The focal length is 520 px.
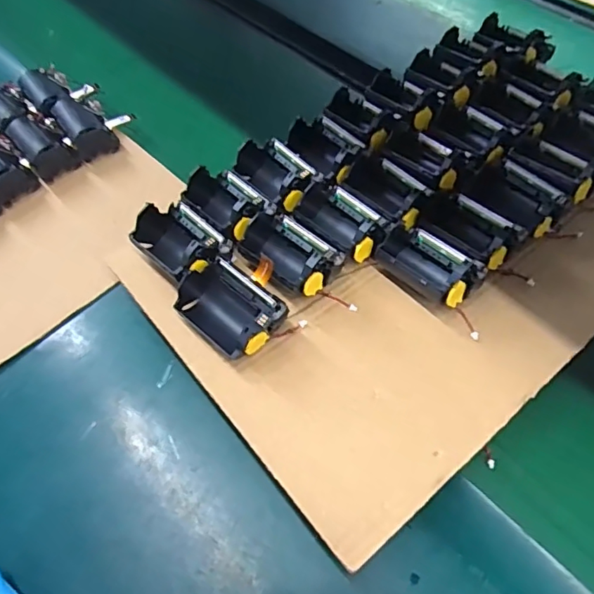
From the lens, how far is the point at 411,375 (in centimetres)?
38.2

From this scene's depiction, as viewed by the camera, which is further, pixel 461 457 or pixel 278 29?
pixel 278 29

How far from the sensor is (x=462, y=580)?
1.176 ft

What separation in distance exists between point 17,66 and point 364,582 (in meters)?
0.637

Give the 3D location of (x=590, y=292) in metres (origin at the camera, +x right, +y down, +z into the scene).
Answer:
(0.230, -0.004, 0.434)

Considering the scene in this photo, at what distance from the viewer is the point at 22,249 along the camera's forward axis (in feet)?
1.733

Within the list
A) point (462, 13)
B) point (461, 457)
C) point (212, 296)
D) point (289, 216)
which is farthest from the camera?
point (462, 13)

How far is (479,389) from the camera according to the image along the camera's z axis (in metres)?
0.380

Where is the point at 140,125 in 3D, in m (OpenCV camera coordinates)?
(-0.176, -0.193, 0.565)

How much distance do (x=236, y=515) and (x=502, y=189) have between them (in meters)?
0.344

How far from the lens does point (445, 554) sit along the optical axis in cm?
36.3

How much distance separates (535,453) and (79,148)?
491 millimetres

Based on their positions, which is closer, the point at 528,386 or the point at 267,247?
the point at 528,386

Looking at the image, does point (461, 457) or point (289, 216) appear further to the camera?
point (289, 216)

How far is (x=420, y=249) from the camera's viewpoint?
0.432 meters

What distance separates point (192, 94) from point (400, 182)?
0.315m

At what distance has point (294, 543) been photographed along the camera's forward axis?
361 millimetres

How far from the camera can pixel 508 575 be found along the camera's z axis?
1.175ft

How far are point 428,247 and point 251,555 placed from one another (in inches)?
10.48

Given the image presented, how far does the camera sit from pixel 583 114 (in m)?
0.506

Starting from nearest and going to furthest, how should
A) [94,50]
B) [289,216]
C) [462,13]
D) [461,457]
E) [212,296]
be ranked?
[461,457] < [212,296] < [289,216] < [94,50] < [462,13]

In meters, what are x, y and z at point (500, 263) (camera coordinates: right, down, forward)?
(0.157, -0.026, 0.422)

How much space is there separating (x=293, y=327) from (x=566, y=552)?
24.0cm
